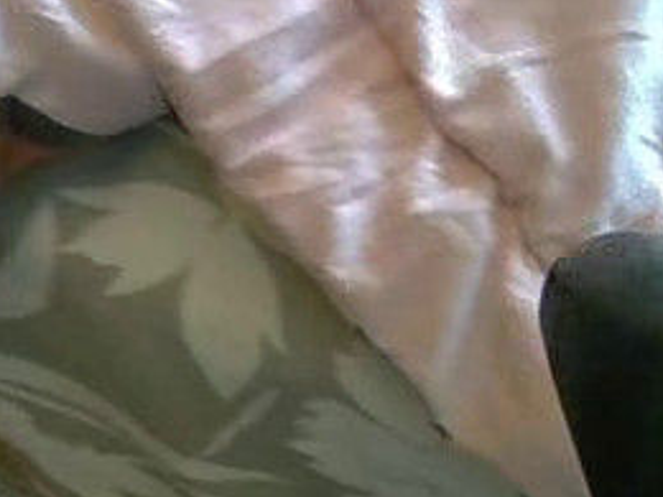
For point x=240, y=36 versus point x=93, y=304, closer to the camera is point x=240, y=36.
As the crow flies, point x=240, y=36 to point x=508, y=495 is 14.2 cm.
Of the pair point x=118, y=19 and point x=368, y=439, the one farther out is point x=368, y=439.
